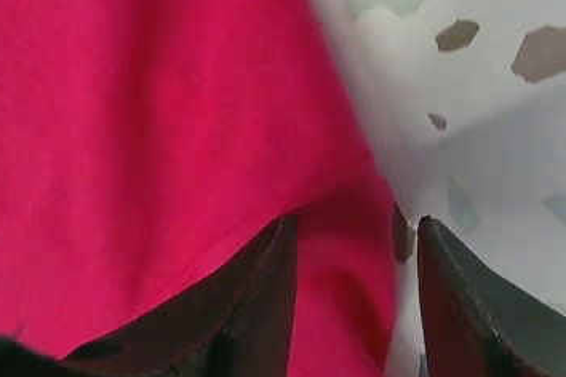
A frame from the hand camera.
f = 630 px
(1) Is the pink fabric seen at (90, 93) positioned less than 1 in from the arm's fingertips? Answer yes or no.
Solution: No
